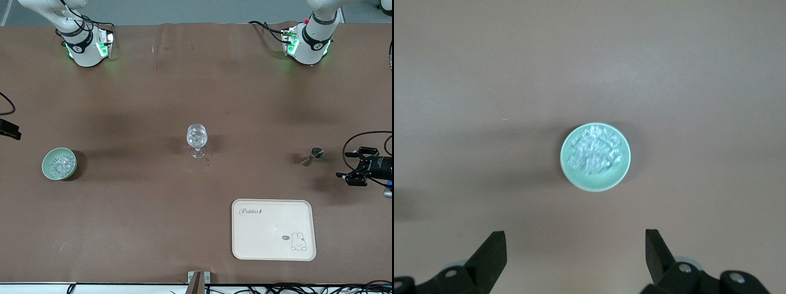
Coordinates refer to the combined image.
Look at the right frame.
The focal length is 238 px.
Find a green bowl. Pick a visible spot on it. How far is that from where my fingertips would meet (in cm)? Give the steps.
Where the fingertips would meet: pixel (575, 234), depth ≈ 16.4 cm
Green bowl: pixel (621, 174), depth ≈ 46.4 cm
Forward = object depth - fingertip depth = 46.4 - 16.4 = 30.0 cm
Right of the fingertips ≈ 7.1 cm
Down from the fingertips ≈ -0.8 cm
Distance = √(forward² + right² + down²) = √(30.0² + 7.1² + (-0.8)²) = 30.8 cm
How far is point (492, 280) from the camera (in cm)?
12.6
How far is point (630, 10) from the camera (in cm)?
45.0
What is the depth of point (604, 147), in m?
0.48
